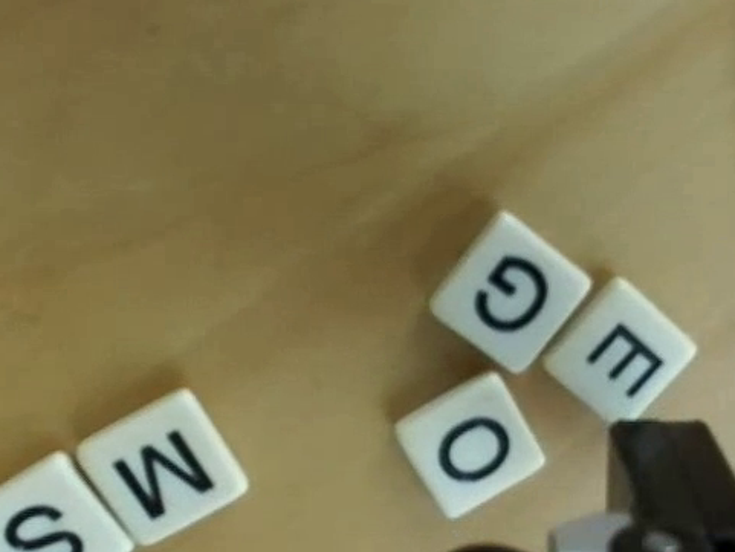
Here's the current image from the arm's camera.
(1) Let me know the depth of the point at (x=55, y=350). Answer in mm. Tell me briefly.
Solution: Around 162 millimeters.
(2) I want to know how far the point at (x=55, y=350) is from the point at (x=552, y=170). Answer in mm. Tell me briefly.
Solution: I get 76 millimeters.
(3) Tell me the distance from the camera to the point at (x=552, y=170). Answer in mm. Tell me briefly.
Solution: 167 millimeters.
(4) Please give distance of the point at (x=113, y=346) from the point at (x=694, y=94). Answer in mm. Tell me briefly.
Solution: About 93 millimeters.
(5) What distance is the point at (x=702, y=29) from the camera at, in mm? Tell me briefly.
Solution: The camera is 164 millimeters from the point at (x=702, y=29).
